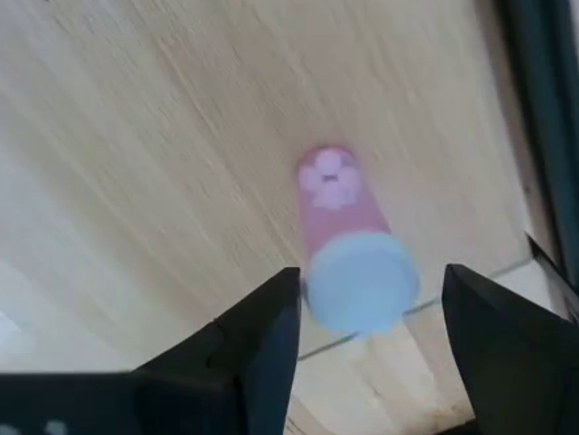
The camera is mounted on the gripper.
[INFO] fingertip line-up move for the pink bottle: left: 0.6 centimeters / up: 1.4 centimeters
